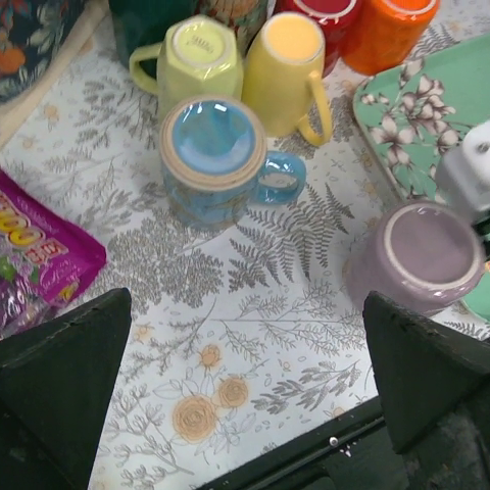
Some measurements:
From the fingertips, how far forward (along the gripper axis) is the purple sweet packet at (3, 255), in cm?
Around 11.1 cm forward.
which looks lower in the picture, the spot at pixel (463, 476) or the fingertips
The spot at pixel (463, 476) is lower in the picture.
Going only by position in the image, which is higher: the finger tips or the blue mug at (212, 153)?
In the image, the blue mug at (212, 153) appears higher than the finger tips.
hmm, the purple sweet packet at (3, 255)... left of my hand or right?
Left.
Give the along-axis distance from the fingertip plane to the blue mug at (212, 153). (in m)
About 0.167 m.
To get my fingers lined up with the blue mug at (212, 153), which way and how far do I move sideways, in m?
0.027 m left to line up with the blue mug at (212, 153).
